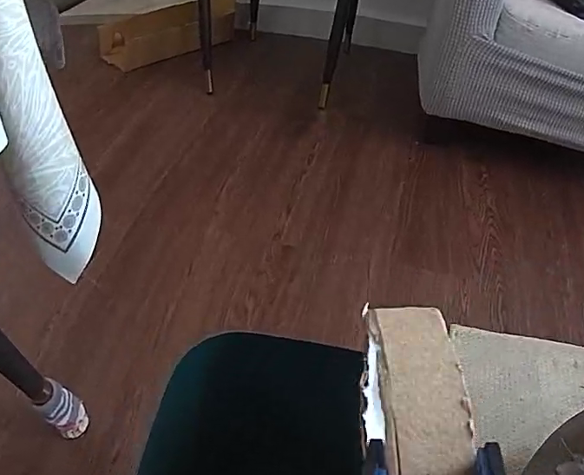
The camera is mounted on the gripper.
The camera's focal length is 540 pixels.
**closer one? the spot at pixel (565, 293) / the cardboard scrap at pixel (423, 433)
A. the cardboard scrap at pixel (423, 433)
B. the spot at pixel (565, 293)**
A

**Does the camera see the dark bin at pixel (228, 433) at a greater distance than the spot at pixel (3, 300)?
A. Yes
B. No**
B

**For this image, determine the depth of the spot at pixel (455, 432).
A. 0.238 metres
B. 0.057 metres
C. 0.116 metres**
C

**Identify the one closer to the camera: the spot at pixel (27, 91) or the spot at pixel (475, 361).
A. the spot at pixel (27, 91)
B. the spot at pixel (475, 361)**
A

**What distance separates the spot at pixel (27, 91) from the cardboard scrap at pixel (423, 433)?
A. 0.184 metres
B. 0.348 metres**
B

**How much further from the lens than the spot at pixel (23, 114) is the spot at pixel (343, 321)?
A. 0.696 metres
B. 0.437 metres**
B

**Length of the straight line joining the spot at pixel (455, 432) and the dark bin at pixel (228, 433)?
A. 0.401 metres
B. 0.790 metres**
A

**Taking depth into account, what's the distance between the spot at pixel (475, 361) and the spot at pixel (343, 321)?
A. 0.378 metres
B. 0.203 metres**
B

